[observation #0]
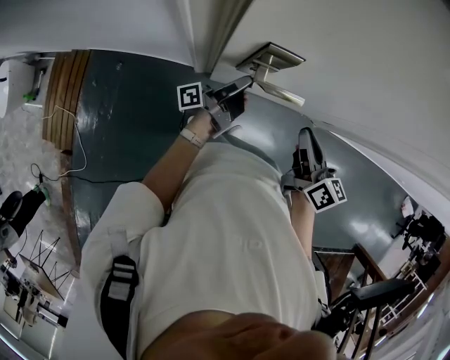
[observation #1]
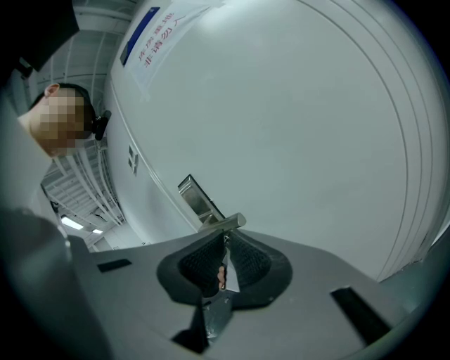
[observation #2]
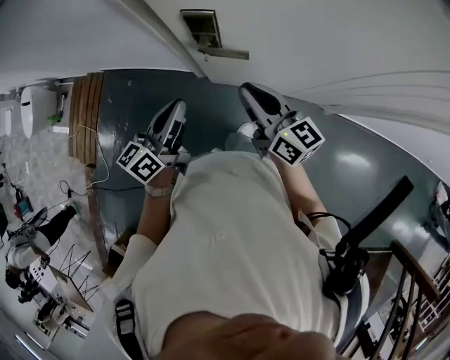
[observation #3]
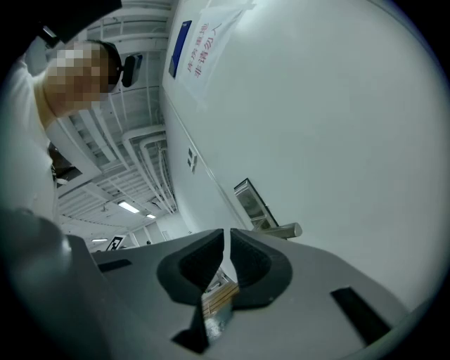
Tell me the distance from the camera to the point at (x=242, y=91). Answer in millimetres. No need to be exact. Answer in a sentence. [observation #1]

From where the picture was taken, the point at (x=242, y=91) is about 149 millimetres away.

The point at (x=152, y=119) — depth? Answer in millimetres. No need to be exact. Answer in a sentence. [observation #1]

The point at (x=152, y=119) has a depth from the camera of 280 millimetres.

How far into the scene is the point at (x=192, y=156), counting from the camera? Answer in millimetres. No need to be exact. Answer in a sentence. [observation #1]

The z-distance from the camera to the point at (x=192, y=156) is 251 millimetres.

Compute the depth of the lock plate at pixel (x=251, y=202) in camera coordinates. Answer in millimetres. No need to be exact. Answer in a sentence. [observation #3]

Measured from the camera, the lock plate at pixel (x=251, y=202) is 297 millimetres away.

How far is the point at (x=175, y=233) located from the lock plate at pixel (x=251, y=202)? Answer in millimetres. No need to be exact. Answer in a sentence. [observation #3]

The distance of the point at (x=175, y=233) from the lock plate at pixel (x=251, y=202) is about 5082 millimetres.

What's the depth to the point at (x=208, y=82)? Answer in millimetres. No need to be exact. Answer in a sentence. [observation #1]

Relative to the camera, the point at (x=208, y=82) sits at a depth of 166 millimetres.

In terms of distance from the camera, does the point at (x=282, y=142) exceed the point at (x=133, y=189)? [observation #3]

No.

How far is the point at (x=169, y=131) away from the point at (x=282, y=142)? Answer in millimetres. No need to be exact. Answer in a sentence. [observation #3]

The estimated distance from the point at (x=282, y=142) to the point at (x=169, y=131) is 1228 millimetres.

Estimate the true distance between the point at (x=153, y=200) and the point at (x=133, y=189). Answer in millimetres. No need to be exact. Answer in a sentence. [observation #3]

distance from the point at (x=153, y=200) to the point at (x=133, y=189) is roughly 1017 millimetres

